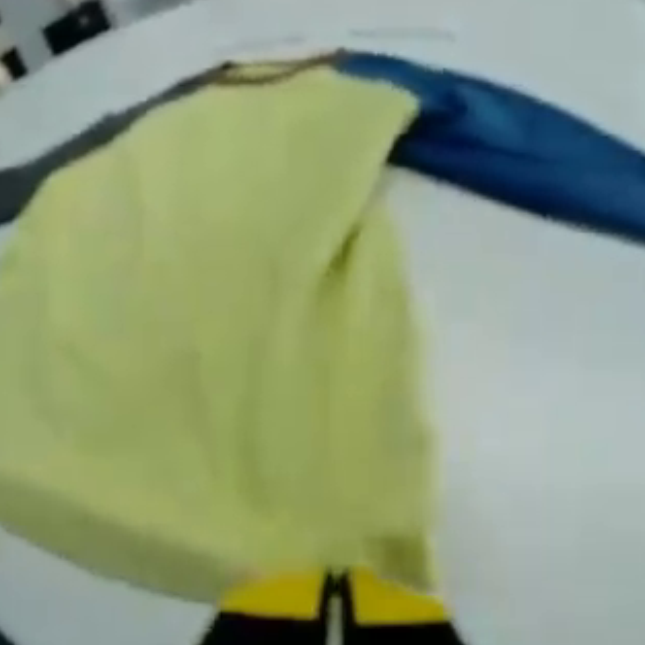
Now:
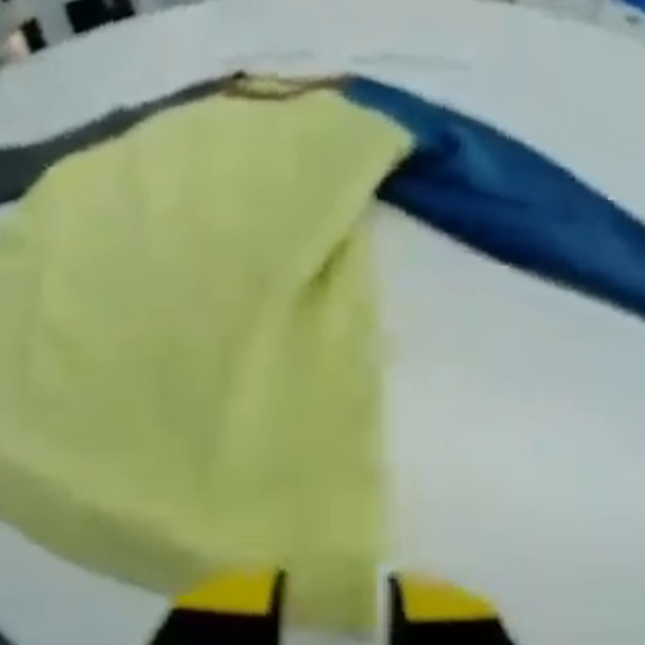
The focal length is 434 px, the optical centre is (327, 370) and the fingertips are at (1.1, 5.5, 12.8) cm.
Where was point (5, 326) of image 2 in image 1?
[14, 347]
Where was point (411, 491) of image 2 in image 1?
[456, 468]
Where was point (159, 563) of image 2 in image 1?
[202, 571]
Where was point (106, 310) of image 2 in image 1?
[115, 317]
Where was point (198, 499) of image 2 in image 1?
[233, 503]
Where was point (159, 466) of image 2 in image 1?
[189, 471]
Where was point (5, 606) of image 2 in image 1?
[43, 635]
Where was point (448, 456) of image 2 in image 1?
[495, 427]
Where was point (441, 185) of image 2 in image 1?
[454, 145]
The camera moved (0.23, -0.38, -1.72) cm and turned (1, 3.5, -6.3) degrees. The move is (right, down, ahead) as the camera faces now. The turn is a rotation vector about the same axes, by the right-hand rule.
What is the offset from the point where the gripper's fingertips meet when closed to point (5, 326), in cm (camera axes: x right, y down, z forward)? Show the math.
In image 1: (14, 347)
Lens distortion: too large to triangulate
Depth ≈ 22.0 cm
Right of the camera ≈ -20.6 cm
Down from the camera ≈ -2.9 cm
Offset = (right, down, depth) - fingertips = (-20.6, -2.9, 22.0) - (1.1, 5.5, 12.8) = (-21.7, -8.4, 9.2) cm
If I closed now, would that point be between the fingertips? no
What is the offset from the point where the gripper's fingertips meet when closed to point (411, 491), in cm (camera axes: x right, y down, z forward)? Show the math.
In image 1: (456, 468)
Lens distortion: too large to triangulate
Depth ≈ 15.6 cm
Right of the camera ≈ 3.1 cm
Down from the camera ≈ 4.5 cm
Offset = (right, down, depth) - fingertips = (3.1, 4.5, 15.6) - (1.1, 5.5, 12.8) = (2.0, -1.0, 2.8) cm
If I closed now, would that point be between the fingertips? no
